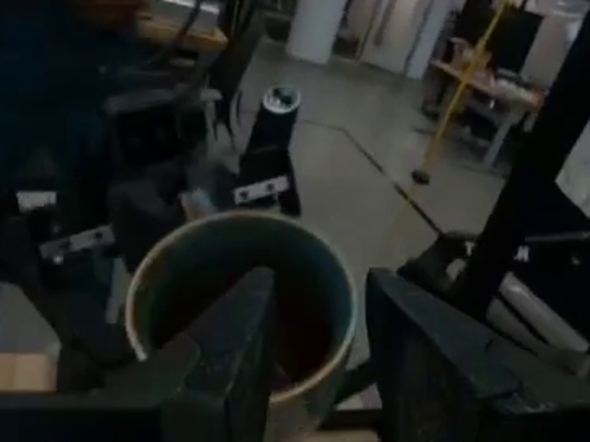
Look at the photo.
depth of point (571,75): 19in
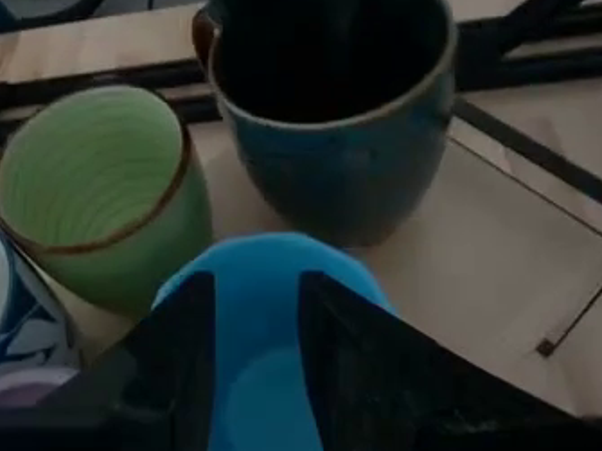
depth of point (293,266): 9in
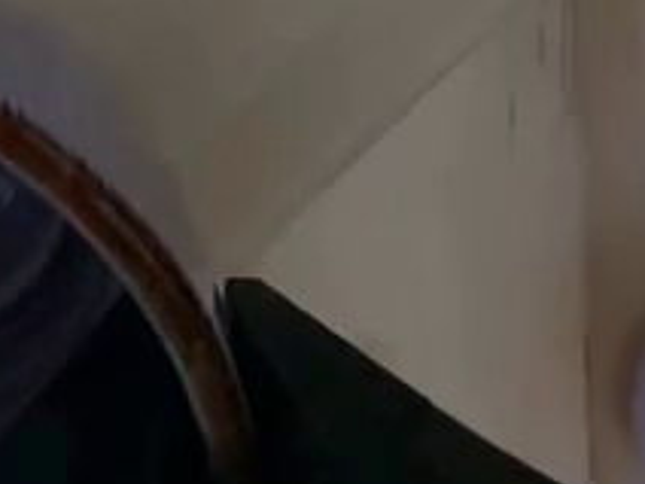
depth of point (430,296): 13in
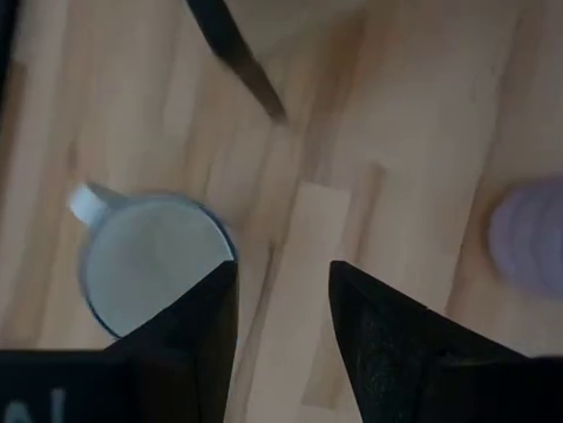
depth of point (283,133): 12in
